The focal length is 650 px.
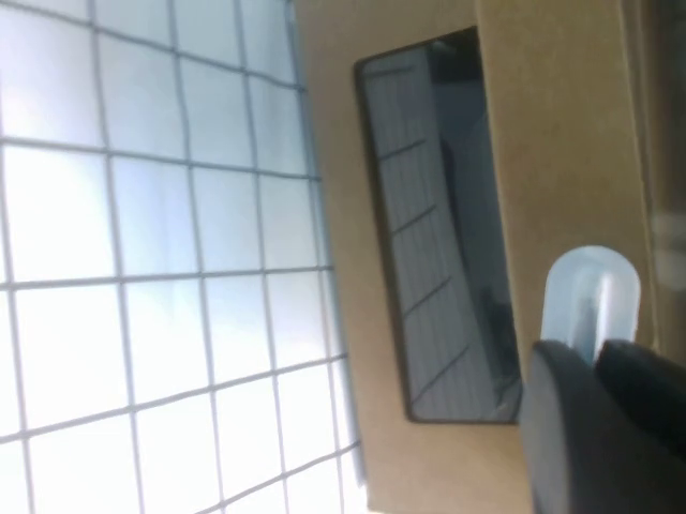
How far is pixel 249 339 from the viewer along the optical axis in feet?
0.977

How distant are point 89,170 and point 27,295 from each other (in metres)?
0.053

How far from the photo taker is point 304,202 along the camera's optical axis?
34.4 cm

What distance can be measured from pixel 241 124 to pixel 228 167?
0.083 ft

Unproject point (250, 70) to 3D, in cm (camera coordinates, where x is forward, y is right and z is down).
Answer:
(32.4, -4.2, -9.7)

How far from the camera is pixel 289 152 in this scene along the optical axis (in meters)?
0.340

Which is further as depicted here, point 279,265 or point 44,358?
point 279,265

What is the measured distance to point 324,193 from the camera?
1.110ft

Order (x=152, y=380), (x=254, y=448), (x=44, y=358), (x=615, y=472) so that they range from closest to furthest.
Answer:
(x=615, y=472) → (x=44, y=358) → (x=152, y=380) → (x=254, y=448)

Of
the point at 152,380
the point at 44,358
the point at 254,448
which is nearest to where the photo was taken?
the point at 44,358

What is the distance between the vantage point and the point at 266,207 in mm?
320

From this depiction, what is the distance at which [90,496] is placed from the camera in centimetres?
22.6

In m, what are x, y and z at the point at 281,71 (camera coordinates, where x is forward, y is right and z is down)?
(0.343, -0.028, -0.102)

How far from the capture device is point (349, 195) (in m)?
0.324

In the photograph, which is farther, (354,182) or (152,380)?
(354,182)

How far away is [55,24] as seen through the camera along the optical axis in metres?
0.242

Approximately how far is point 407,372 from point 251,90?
0.160 meters

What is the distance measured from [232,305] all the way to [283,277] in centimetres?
3.9

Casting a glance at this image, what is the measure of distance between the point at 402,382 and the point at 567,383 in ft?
0.753

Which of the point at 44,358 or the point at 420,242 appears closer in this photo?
the point at 44,358

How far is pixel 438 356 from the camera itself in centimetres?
31.5

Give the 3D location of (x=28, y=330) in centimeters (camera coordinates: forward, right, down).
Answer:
(21.7, -10.2, 2.2)

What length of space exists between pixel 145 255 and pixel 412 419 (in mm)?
151
